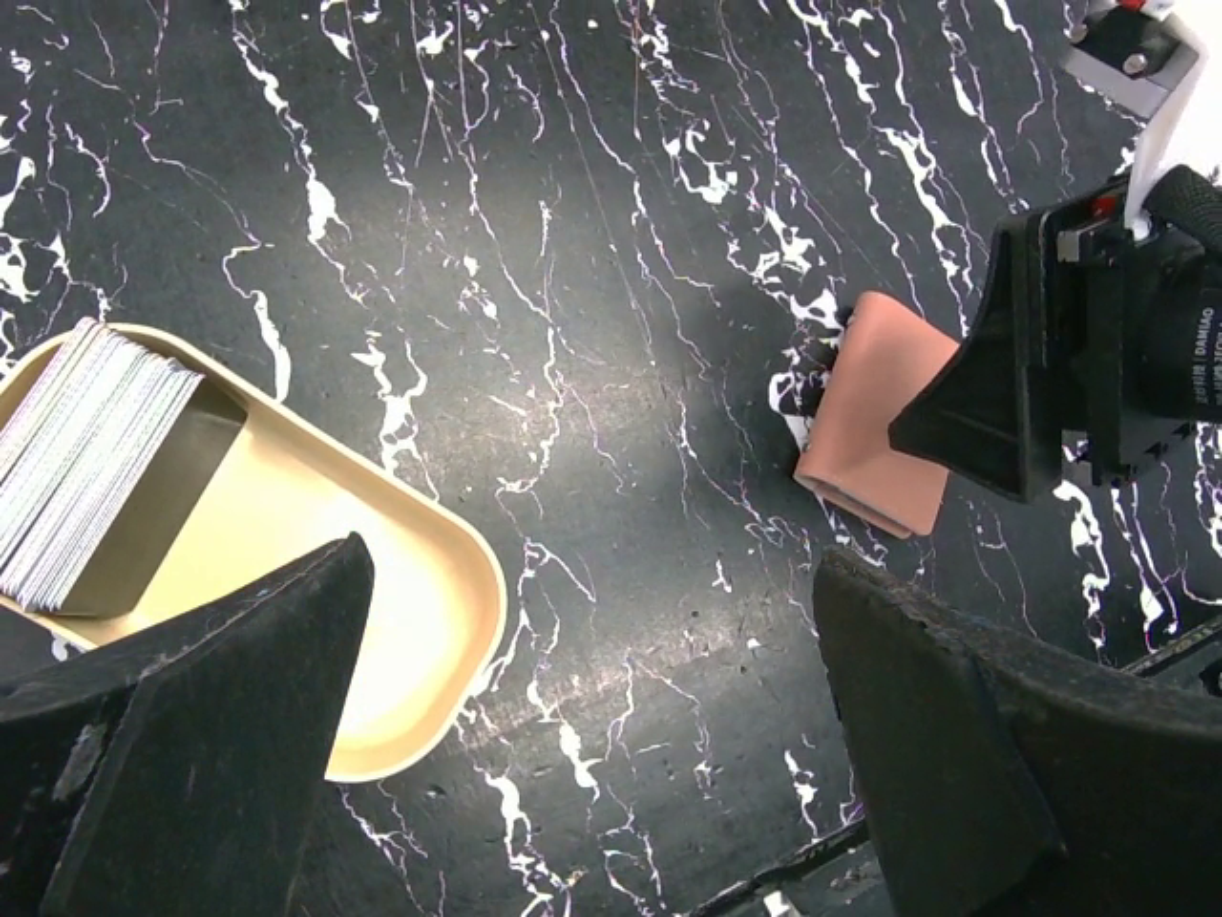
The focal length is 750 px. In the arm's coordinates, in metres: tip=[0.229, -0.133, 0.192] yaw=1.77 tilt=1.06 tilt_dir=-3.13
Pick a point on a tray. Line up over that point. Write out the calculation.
Tray: pixel (252, 486)
Spot straight below the gripper: (480, 570)
Gap right in the picture ≈ -0.087 m
Gap up in the picture ≈ 0.033 m
Picture right, in the arm's axes = (cos(yaw), sin(yaw)) = (cos(1.77), sin(1.77)) = (-0.198, 0.980)
Picture up, in the arm's axes = (-sin(yaw), cos(yaw)) = (-0.980, -0.198)
Move = gap right * picture right + gap up * picture up = -0.087 * (-0.198, 0.980) + 0.033 * (-0.980, -0.198) = (-0.015, -0.092) m
Target = tip + move = (0.229, -0.133) + (-0.015, -0.092) = (0.214, -0.225) m
Length of the move = sqrt((-0.015)^2 + (-0.092)^2) = 0.093 m
Lined up before moving (within 0.02 m)? 0.093 >= 0.02, so no
